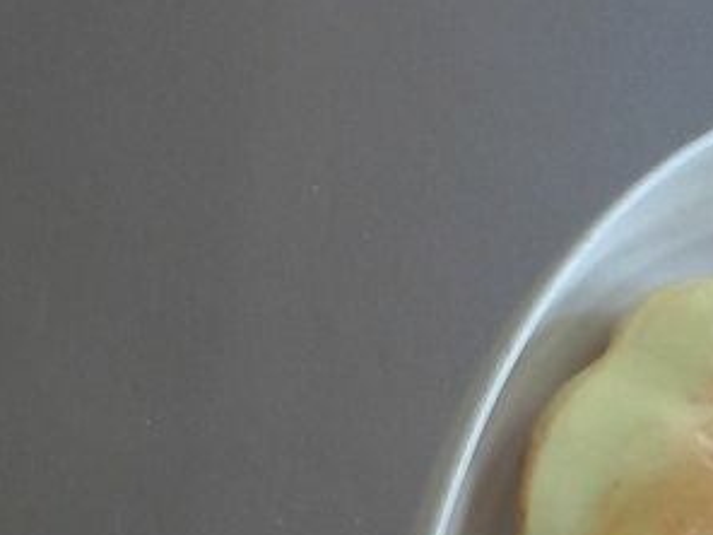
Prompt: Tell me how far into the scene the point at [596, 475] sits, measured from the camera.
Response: ~0.166 m.

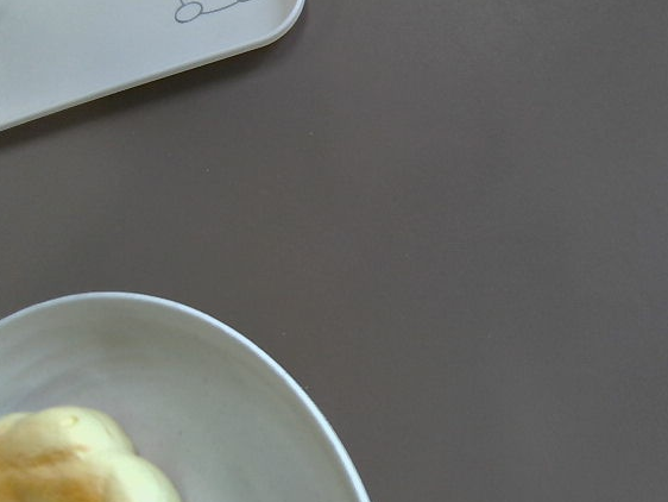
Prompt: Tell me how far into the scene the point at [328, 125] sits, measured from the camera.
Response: ~0.323 m.

